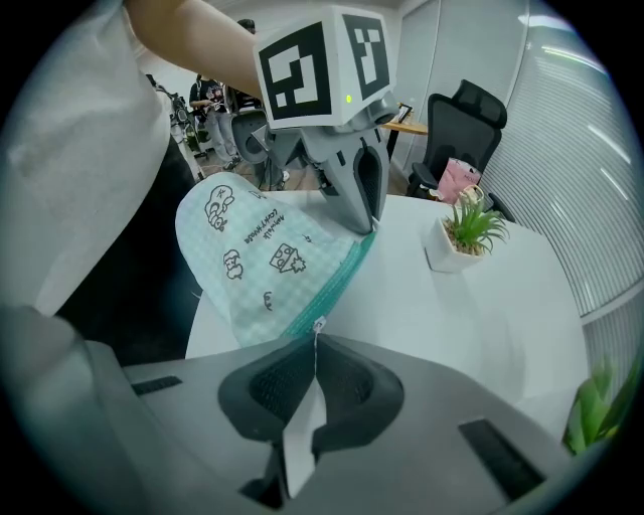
distance camera the spot at pixel x=368, y=167

5.8 inches

distance from camera to the spot at pixel x=310, y=224?

6.2 inches

what depth is the spot at pixel x=200, y=221 at

4.8 inches

In the actual world, the spot at pixel x=209, y=309 is how far from the spot at pixel x=350, y=296?

5.7 inches

Can you estimate how far the spot at pixel x=368, y=167 is from the spot at pixel x=200, y=221?

7.1 inches

How far from the spot at pixel x=363, y=197 is the spot at pixel x=325, y=268?

3.1 inches

